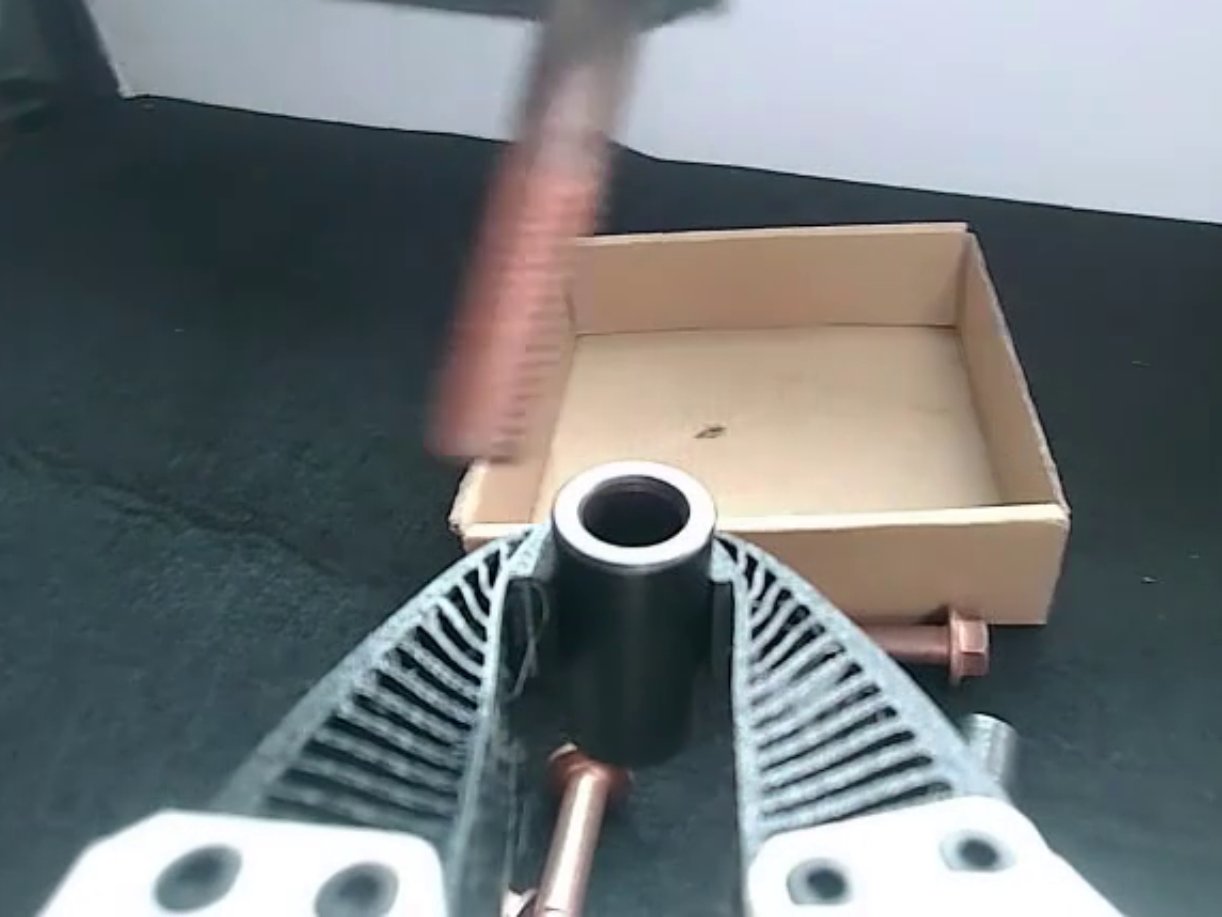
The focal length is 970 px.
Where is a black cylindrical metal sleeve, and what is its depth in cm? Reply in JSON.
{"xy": [631, 640], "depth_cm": 11.7}
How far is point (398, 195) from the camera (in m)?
0.507
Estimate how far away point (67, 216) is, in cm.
52.7
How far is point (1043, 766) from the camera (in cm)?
23.7
